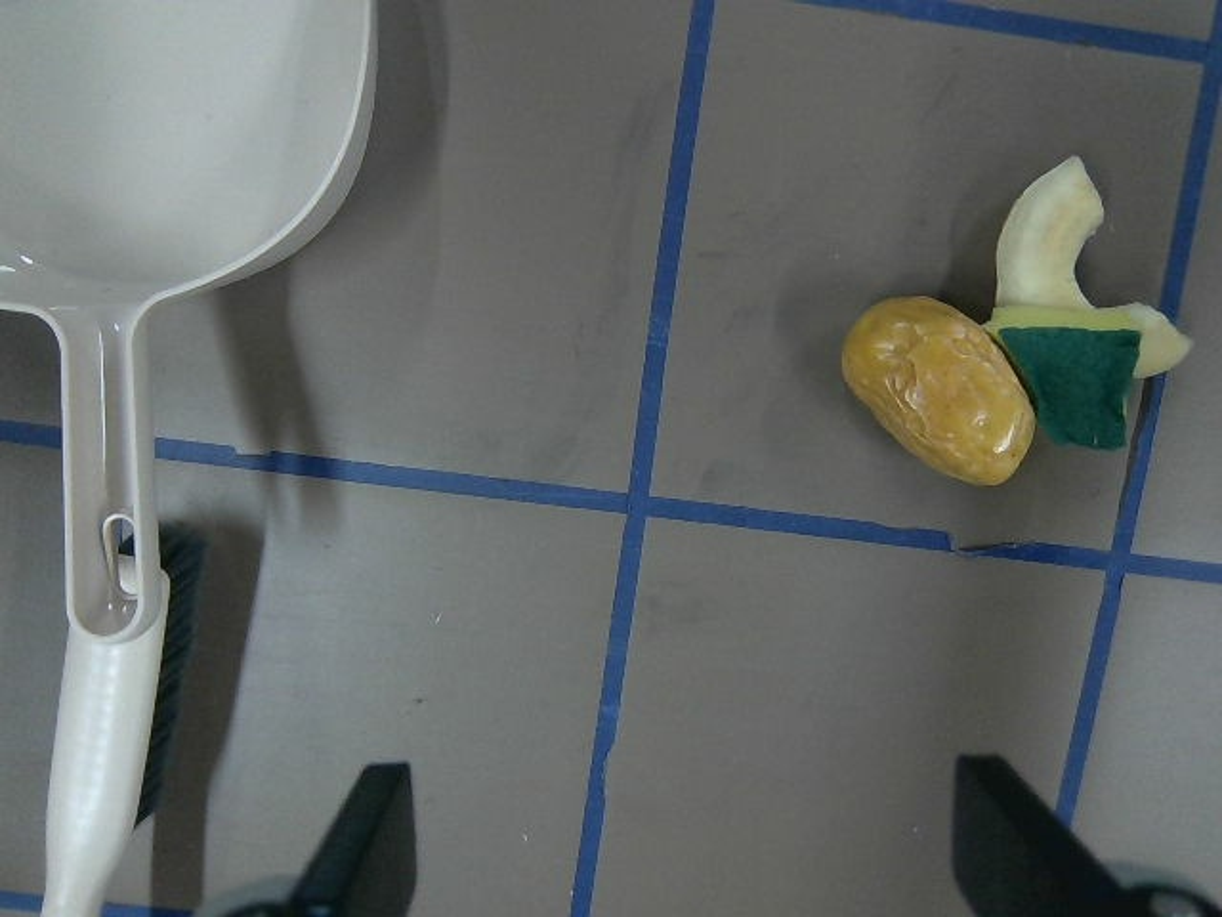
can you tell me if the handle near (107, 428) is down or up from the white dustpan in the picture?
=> down
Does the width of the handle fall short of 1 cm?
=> No
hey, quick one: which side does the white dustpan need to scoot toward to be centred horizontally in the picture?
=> right
